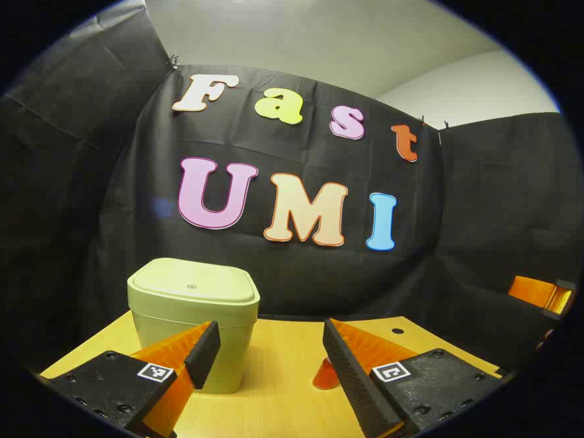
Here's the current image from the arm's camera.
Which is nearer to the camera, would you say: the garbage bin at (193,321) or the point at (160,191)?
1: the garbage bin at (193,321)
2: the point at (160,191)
1
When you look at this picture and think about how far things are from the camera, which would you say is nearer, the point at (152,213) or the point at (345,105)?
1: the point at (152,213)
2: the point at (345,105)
1
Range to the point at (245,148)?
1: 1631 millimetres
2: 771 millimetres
2
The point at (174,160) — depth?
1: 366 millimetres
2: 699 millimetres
2
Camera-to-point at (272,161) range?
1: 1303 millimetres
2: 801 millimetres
2
